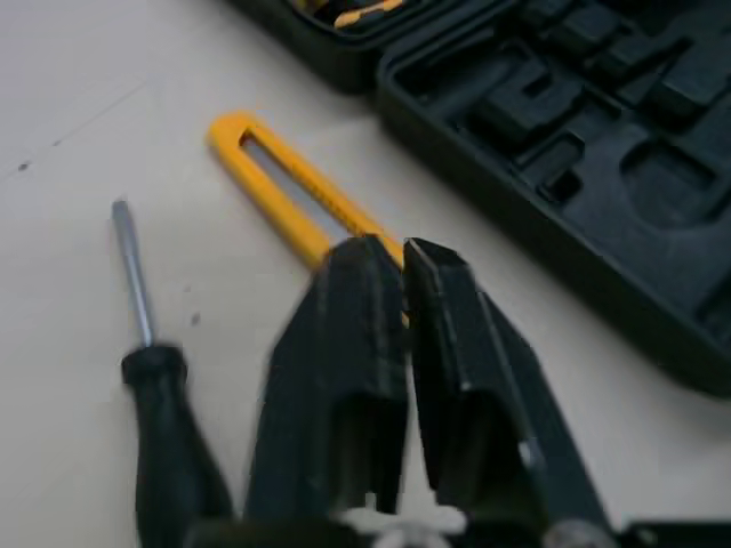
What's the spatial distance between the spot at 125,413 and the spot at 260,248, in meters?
0.080m
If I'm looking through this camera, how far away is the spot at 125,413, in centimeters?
15.3cm
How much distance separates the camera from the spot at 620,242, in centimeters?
17.1cm
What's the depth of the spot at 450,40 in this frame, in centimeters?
21.9cm
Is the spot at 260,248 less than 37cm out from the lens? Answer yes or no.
Yes
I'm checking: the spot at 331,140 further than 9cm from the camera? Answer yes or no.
Yes
